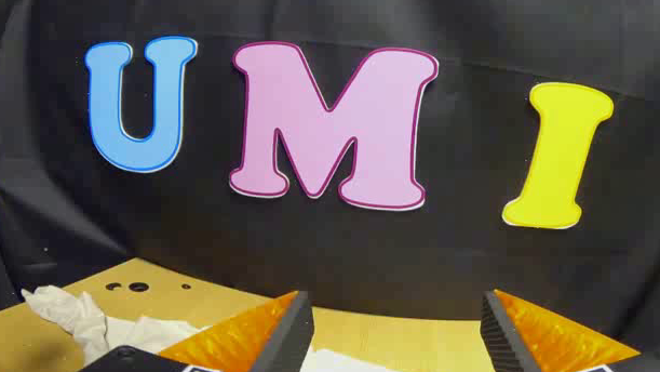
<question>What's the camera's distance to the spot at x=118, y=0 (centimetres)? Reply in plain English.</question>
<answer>Along the camera's viewing axis, the spot at x=118, y=0 is 57.7 centimetres out.</answer>
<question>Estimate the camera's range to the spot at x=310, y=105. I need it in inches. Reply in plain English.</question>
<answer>The range from the camera to the spot at x=310, y=105 is 22.8 inches.</answer>
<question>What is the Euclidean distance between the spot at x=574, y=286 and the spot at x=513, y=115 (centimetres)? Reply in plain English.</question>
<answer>Taking depth into account, the spot at x=574, y=286 and the spot at x=513, y=115 are 47.4 centimetres apart.</answer>
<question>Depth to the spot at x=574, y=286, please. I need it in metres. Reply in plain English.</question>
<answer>The depth of the spot at x=574, y=286 is 0.610 metres.</answer>
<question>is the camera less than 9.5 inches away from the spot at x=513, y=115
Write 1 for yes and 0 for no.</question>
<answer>0</answer>
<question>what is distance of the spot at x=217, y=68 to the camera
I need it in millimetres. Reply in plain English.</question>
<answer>The spot at x=217, y=68 lies at roughly 594 millimetres from the camera.</answer>
